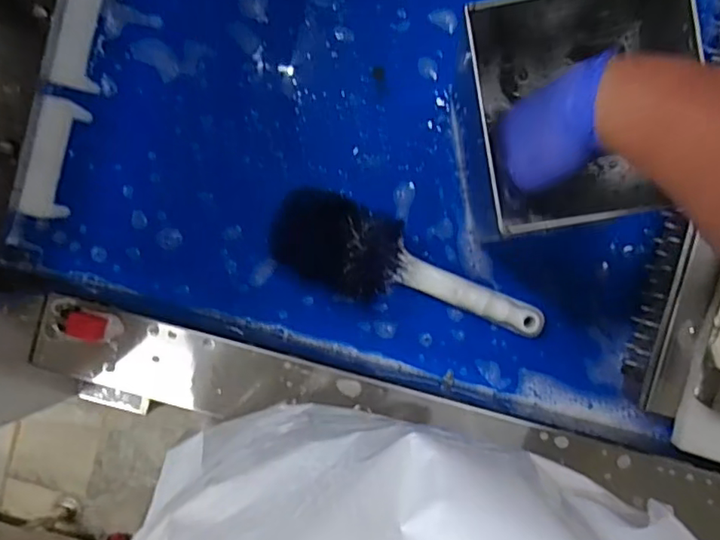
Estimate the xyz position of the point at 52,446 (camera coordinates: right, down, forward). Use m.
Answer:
(-0.741, 0.428, 1.431)

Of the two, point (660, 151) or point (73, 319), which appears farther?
point (73, 319)

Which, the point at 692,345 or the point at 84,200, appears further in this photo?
the point at 84,200

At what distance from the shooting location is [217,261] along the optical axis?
56.3 centimetres

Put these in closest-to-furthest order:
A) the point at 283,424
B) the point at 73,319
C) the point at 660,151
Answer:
1. the point at 660,151
2. the point at 283,424
3. the point at 73,319

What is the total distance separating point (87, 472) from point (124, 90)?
3.814ft

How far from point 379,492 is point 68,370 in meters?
0.373

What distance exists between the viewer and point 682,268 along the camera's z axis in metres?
0.455

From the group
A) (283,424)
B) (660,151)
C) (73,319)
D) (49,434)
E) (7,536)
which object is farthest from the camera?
(49,434)

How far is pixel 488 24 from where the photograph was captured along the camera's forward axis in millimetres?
444

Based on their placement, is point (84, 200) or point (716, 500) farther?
point (84, 200)

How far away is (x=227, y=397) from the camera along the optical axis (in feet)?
2.017

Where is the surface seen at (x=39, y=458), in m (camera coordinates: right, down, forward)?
(-0.778, 0.461, 1.444)

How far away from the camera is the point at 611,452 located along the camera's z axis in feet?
1.456

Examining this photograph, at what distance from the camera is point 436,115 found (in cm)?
53.3

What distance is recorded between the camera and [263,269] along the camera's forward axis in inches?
22.06

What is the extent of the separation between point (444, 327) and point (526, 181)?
8.55 inches

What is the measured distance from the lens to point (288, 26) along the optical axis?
553 mm

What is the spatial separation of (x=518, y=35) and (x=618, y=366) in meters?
0.306

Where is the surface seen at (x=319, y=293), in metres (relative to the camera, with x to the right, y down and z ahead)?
(-0.039, 0.022, 0.553)

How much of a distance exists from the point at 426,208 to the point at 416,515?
35.4 cm

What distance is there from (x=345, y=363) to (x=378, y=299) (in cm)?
6.9

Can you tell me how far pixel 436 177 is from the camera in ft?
1.754
